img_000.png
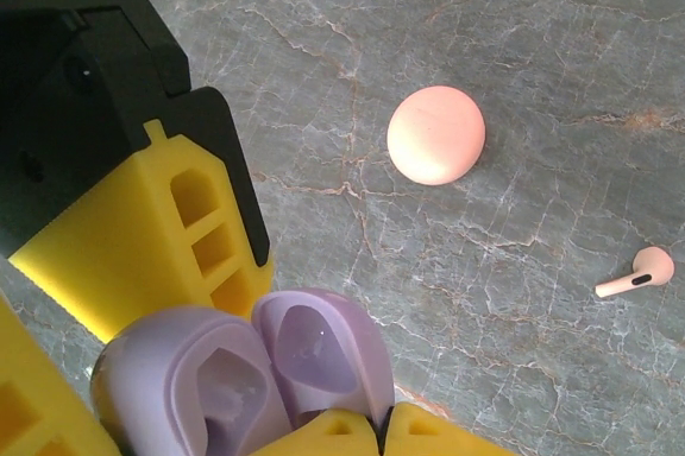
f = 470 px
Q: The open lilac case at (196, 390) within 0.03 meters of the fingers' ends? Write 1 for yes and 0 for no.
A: 0
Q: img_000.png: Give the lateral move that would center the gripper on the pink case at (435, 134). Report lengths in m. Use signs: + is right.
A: 0.024
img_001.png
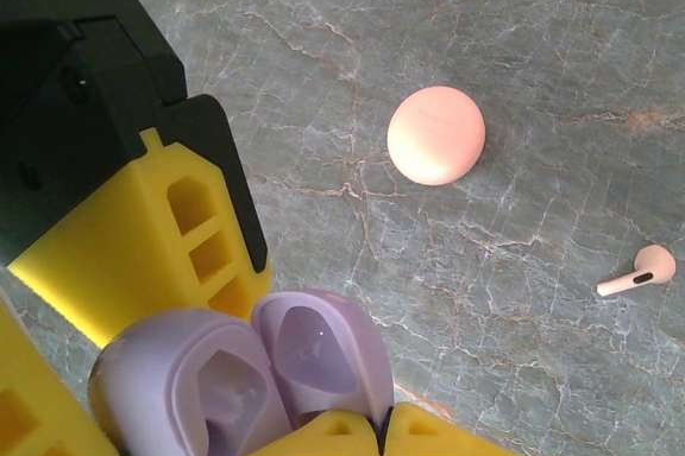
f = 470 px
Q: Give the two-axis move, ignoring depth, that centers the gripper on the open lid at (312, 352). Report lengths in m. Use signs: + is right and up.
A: -0.013, 0.021
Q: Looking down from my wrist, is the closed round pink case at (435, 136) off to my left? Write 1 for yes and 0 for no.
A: 0
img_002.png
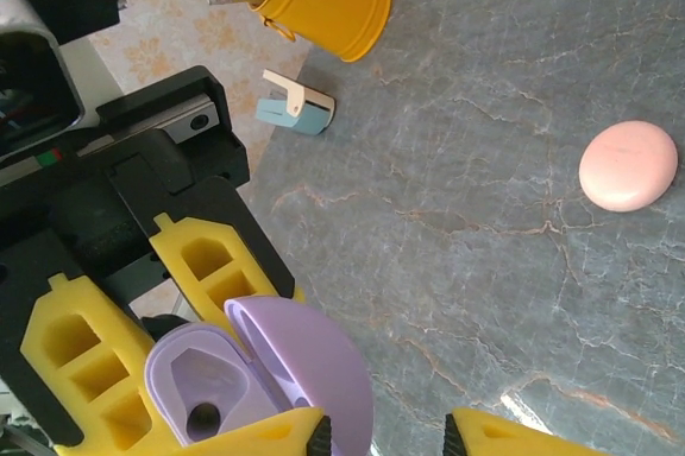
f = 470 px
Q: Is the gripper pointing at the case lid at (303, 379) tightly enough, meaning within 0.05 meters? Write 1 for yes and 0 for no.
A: 1
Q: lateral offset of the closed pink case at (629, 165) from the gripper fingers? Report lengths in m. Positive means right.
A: 0.128
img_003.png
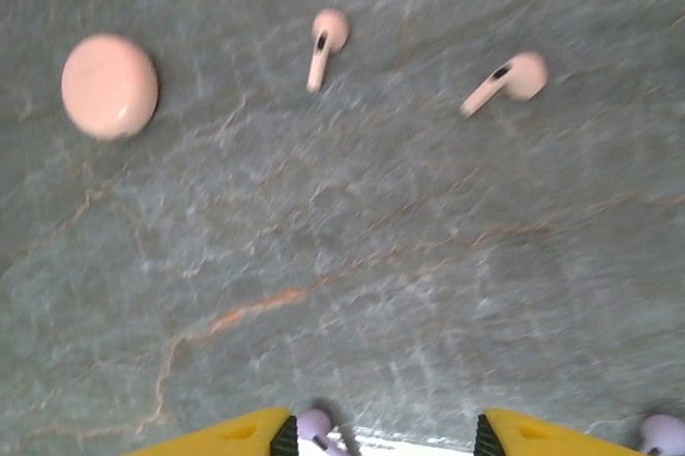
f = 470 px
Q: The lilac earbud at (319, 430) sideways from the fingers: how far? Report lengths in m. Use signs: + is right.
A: -0.029
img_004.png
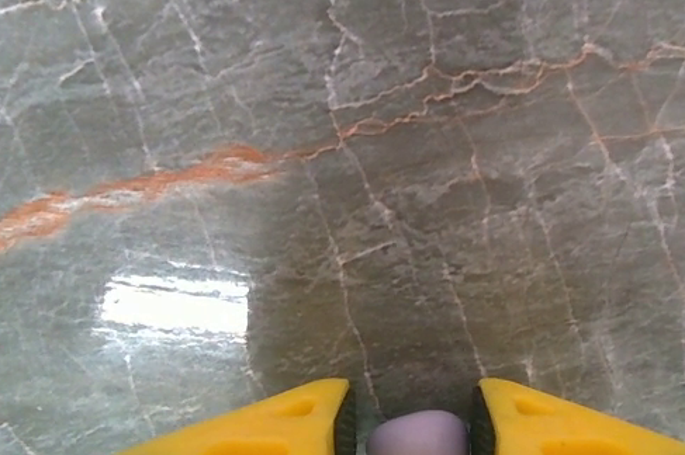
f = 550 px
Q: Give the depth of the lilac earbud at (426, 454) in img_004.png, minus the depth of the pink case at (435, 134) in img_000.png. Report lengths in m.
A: -0.137
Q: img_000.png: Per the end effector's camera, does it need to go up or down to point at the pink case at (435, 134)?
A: up
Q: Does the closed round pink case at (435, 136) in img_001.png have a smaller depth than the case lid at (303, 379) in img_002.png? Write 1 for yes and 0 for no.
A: 0
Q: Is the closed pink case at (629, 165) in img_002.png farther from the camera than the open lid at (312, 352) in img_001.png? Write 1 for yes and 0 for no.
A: 1
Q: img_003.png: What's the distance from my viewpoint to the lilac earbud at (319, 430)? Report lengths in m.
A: 0.202
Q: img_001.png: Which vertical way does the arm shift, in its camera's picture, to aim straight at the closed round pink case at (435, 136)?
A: up
